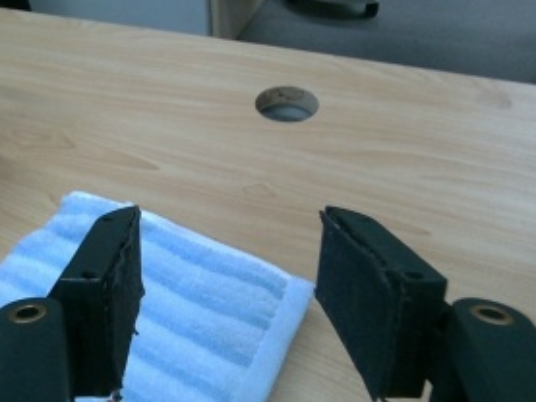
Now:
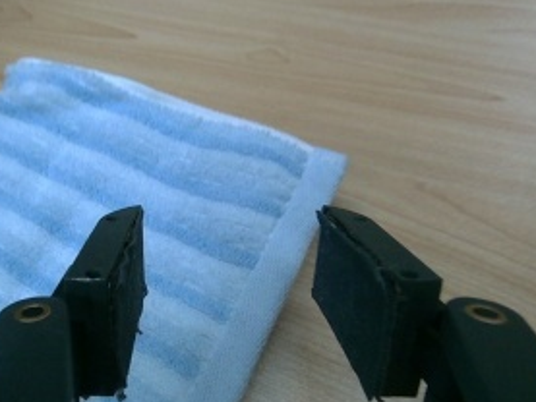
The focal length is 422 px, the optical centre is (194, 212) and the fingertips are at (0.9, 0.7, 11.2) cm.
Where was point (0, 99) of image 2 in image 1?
[58, 224]
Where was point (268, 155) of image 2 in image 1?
[259, 282]
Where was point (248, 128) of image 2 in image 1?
[245, 259]
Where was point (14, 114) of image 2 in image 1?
[71, 239]
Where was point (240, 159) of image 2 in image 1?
[239, 283]
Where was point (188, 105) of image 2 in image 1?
[201, 237]
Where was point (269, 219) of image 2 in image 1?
[260, 331]
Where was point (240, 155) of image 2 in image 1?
[239, 280]
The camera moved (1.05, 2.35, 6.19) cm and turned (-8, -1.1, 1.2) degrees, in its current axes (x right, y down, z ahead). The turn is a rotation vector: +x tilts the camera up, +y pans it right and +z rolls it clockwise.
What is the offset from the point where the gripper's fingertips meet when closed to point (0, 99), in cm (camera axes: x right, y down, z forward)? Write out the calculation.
Match in image 1: (58, 224)
Lens distortion: small
Corrected for the turn = (58, 224) rotated by (8, 1.1, -1.2) degrees = (66, 168)
Shift in y = 168 − 99 = 69 px
Pixels from centre = 168 − 212 = -44 px
Depth = (focal length × move down − pixels from centre × move ahead) ÷ shift = (422 × 2.35 − (-44) × 6.19) ÷ 69 = (991.7 − (-272.36)) ÷ 69 = 1264.06 ÷ 69 = 18.3 cm
Right of the camera = (x − centre x) × depth ÷ focal length = (0 − 194) × 18.3 ÷ 422 = -8.4 cm
Down from the camera = (y − centre y) × depth ÷ focal length = (99 − 212) × 18.3 ÷ 422 = -4.9 cm
Offset = (right, down, depth) − fingertips = (-8.4, -4.9, 18.3) − (0.9, 0.7, 11.2) = (-9.3, -5.6, 7.1) cm
Between the fingers? no
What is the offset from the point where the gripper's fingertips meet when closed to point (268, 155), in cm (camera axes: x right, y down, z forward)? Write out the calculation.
Match in image 1: (259, 282)
Lens distortion: small
Corrected for the turn = (259, 282) rotated by (8, 1.1, -1.2) degrees = (267, 221)
Shift in y = 221 − 155 = 66 px
Pixels from centre = 221 − 212 = 9 px
Depth = (focal length × move down − pixels from centre × move ahead) ÷ shift = (422 × 2.35 − 9 × 6.19) ÷ 66 = (991.7 − 55.71) ÷ 66 = 935.99 ÷ 66 = 14.2 cm
Right of the camera = (x − centre x) × depth ÷ focal length = (268 − 194) × 14.2 ÷ 422 = 2.5 cm
Down from the camera = (y − centre y) × depth ÷ focal length = (155 − 212) × 14.2 ÷ 422 = -1.9 cm
Offset = (right, down, depth) − fingertips = (2.5, -1.9, 14.2) − (0.9, 0.7, 11.2) = (1.6, -2.6, 3.0) cm
Between the fingers? no
